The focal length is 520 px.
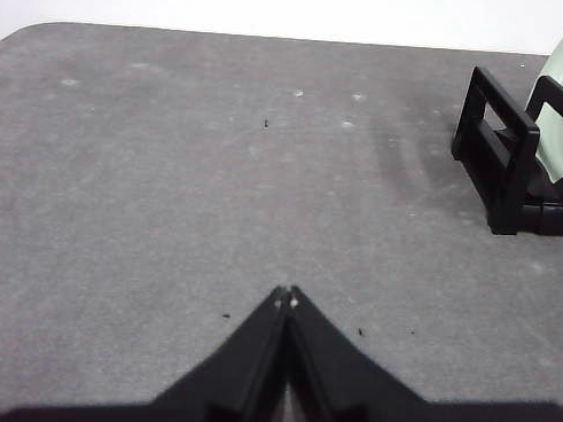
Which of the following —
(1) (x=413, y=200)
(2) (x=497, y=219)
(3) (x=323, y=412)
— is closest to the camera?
(3) (x=323, y=412)

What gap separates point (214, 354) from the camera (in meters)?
0.095

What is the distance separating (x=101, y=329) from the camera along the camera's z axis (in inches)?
10.53

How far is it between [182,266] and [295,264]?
6.7cm

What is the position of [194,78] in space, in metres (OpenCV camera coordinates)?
(-0.094, -0.143, 0.558)

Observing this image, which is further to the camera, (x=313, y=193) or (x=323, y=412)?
(x=313, y=193)

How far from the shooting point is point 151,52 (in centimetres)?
61.9

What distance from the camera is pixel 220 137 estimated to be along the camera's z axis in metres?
0.448

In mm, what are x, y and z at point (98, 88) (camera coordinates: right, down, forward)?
(-183, -122, 520)

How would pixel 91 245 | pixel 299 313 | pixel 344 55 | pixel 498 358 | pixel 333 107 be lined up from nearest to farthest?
1. pixel 299 313
2. pixel 498 358
3. pixel 91 245
4. pixel 333 107
5. pixel 344 55

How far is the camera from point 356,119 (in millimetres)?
494

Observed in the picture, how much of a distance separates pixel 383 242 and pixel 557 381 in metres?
0.125

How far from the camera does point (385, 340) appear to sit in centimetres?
27.2

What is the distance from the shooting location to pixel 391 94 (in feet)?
1.812

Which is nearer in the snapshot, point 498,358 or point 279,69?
point 498,358

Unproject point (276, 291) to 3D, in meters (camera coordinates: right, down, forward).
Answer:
(-0.001, 0.020, 0.129)

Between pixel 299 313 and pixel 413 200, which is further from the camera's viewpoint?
pixel 413 200

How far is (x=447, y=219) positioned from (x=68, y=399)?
260 mm

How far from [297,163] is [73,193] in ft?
0.552

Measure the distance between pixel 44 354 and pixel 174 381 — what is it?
6.6cm

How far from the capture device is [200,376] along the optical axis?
88 mm

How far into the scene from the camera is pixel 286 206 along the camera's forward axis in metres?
0.367

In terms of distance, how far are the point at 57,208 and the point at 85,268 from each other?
0.070 meters
